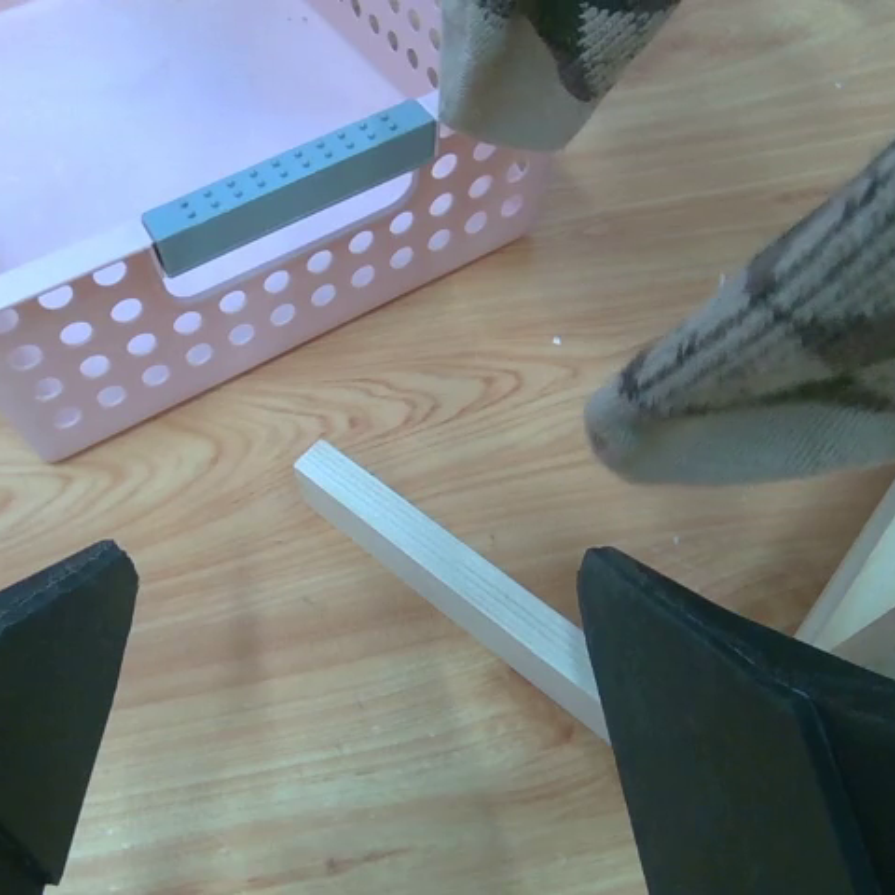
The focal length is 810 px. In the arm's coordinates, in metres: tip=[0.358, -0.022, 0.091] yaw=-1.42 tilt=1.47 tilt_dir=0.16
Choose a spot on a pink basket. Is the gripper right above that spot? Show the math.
Pink basket: at (21, 122)
Going straight down, the gripper lands at: (380, 690)
Offset right in the image ~ -0.157 m
Offset up in the image ~ 0.246 m
Image right, in the arm's axes = (cos(yaw), sin(yaw)) = (cos(-1.42), sin(-1.42)) = (0.150, -0.989)
Image up, in the arm's axes = (-sin(yaw), cos(yaw)) = (0.989, 0.150)
Move = offset right * image right + offset up * image up = -0.157 * (0.150, -0.989) + 0.246 * (0.989, 0.150) = (0.220, 0.192) m
Target = tip + move = (0.358, -0.022) + (0.220, 0.192) = (0.578, 0.170) m
Distance to move = sqrt(0.220**2 + 0.192**2) = 0.292 m
Lined up (within 0.02 m)? 0.292 >= 0.02, so no
